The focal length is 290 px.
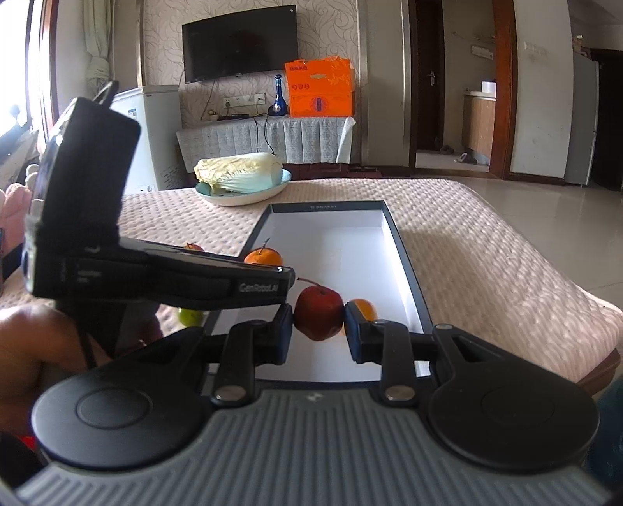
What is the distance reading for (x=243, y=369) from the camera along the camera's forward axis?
0.212 ft

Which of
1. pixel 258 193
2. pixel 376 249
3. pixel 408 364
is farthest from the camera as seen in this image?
pixel 258 193

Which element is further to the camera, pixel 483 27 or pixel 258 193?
pixel 483 27

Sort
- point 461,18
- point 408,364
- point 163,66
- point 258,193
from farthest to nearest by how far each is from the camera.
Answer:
point 461,18, point 163,66, point 258,193, point 408,364

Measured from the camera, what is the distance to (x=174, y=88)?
181.8 centimetres

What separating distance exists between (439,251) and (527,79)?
261.4 centimetres

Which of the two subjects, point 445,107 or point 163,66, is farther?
point 445,107

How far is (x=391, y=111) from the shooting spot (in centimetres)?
200.8

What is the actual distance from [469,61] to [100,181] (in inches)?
152.96

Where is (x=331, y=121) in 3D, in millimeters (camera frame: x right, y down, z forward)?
(96, -728, 1693)

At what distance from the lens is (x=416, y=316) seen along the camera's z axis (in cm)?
22.8

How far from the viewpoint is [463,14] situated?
235.4 centimetres

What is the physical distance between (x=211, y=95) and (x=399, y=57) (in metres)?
1.50

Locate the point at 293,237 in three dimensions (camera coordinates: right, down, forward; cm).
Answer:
(-3.2, -0.2, 40.6)

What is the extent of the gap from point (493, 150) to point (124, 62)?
350.3cm

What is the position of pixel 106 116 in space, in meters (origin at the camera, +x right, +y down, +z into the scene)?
(-0.076, -0.044, 0.078)

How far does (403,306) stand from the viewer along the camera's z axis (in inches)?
10.67

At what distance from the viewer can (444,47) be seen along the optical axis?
2629 millimetres

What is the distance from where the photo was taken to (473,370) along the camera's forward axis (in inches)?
2.31

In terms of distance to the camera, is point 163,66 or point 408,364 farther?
point 163,66

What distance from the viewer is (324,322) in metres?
0.12

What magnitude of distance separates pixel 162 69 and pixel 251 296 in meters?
2.59

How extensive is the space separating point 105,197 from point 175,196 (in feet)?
1.94
